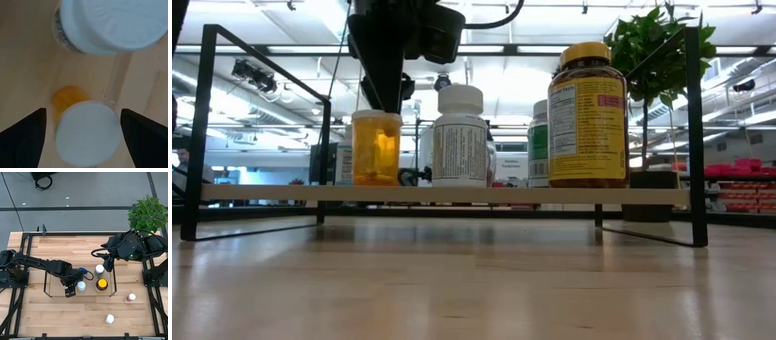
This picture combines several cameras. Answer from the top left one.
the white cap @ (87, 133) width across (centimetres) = 4.3
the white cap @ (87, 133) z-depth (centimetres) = 10.4
